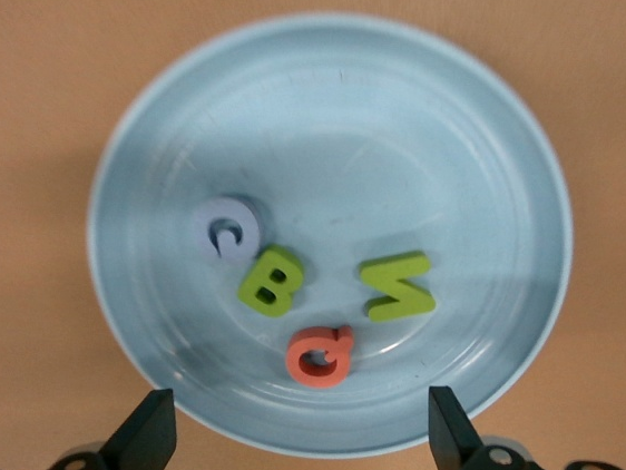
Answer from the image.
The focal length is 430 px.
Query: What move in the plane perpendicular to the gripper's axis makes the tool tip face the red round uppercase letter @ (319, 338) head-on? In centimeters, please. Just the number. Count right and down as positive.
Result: +0.6, -0.8
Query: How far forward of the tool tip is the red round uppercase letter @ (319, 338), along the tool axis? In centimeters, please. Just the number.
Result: 4.3
